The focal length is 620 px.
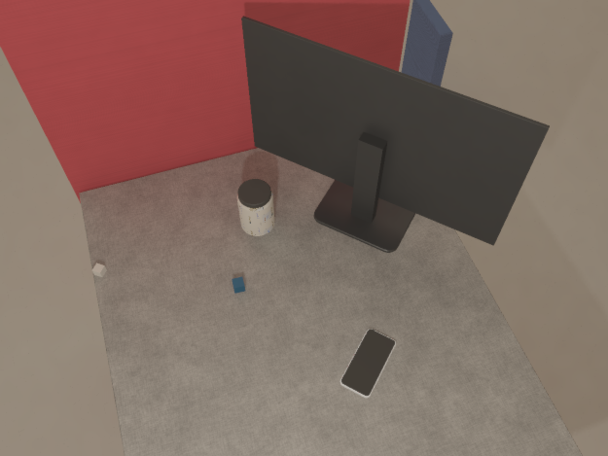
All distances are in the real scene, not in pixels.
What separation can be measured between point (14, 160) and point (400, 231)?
1.84m

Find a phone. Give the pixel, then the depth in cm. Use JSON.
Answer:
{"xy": [368, 363], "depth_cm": 130.5}

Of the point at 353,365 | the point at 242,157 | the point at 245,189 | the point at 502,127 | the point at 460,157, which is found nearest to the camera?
the point at 502,127

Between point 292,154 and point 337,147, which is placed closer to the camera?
point 337,147

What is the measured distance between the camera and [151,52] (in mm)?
1308

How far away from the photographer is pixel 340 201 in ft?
5.03

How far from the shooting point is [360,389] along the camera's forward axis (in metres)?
1.27

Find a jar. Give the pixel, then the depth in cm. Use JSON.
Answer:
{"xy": [256, 207], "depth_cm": 139.2}

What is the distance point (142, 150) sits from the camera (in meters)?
1.53

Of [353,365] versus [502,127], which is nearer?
[502,127]

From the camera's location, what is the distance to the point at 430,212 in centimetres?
139.7

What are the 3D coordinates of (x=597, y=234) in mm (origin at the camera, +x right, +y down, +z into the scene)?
(1142, 27, 2402)

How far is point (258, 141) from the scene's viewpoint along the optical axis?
1.52m

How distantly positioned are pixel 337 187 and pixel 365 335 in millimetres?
402

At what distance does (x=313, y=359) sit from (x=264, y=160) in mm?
554

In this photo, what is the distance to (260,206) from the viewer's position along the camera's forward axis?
1.39 meters

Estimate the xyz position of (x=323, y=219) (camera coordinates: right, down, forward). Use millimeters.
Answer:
(47, -21, 1504)

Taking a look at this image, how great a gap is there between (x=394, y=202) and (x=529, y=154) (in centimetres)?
37.8

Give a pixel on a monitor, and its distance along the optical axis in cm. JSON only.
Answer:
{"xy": [385, 140], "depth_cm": 128.7}

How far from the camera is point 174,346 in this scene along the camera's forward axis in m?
1.34
